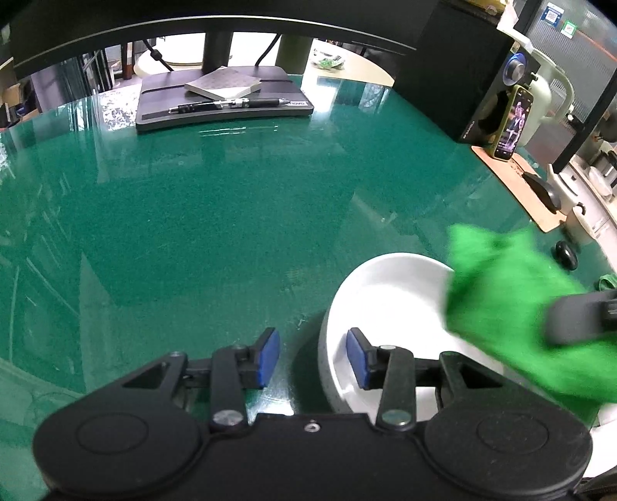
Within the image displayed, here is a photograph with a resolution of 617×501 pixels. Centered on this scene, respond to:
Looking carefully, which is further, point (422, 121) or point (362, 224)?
point (422, 121)

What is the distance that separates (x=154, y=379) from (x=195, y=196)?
0.175 m

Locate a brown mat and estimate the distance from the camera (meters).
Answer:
[517,181], 0.414 meters

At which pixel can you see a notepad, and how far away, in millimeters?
(224, 86), 301 millimeters

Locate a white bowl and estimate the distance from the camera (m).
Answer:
(390, 293), 0.167 m

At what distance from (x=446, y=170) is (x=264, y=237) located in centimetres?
28.0

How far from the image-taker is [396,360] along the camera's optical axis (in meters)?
0.092

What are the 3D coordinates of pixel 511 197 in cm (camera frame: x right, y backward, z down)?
(31.7, -37.0, -10.8)

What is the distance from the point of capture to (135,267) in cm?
17.0

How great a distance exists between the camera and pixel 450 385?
0.232ft

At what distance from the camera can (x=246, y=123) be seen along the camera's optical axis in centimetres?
29.5

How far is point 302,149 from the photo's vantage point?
0.286 metres

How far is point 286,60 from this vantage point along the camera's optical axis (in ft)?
1.688

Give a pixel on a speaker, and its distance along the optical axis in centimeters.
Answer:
(490, 93), 33.8 centimeters

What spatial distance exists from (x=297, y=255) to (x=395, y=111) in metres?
0.369

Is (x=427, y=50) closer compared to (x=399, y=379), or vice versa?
(x=399, y=379)

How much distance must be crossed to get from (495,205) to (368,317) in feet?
1.008

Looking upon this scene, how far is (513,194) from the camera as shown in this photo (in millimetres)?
376

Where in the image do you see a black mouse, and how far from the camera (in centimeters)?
(544,193), 39.9 centimeters

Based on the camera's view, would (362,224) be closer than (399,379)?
No

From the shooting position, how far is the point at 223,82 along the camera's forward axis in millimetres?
305

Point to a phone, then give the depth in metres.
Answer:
[515, 123], 0.382 metres

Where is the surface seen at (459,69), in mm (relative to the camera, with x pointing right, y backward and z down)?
(248, -354, -330)
